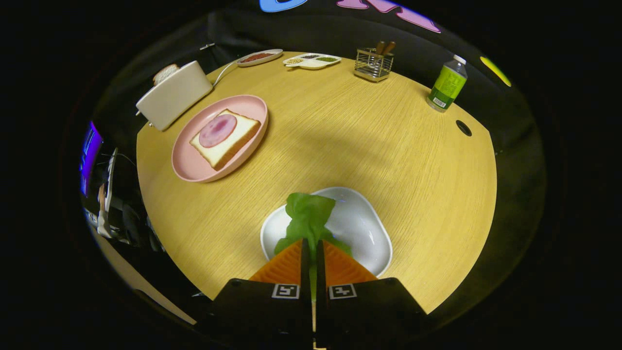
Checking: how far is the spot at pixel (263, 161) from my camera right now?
24.1 centimeters
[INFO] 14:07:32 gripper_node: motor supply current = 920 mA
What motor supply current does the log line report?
920 mA
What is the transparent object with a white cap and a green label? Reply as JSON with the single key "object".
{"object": "bottle"}
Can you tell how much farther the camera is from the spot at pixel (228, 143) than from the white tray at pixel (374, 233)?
4.3 centimeters
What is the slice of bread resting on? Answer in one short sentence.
The slice of bread is resting on a pink plate.
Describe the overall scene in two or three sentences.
A gripper with orange fingers holds a green leaf over a white bowl on a light wooden table. Around the table are a plate with food on it, a white toaster, a wire holder, a bottle and some small dishes. The area behind the table is dark, with a few colourful shapes at the top.
